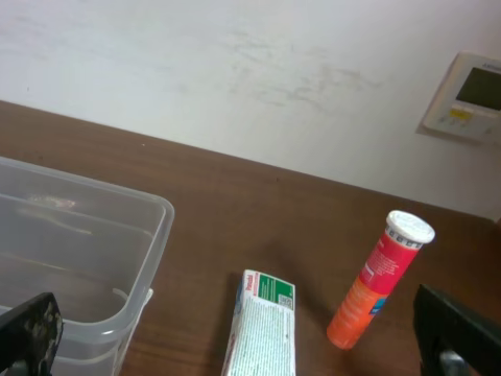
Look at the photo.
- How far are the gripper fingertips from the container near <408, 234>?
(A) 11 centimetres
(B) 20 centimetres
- B
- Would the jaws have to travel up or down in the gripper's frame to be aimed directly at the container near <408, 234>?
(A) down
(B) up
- A
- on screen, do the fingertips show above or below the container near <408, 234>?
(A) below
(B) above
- A
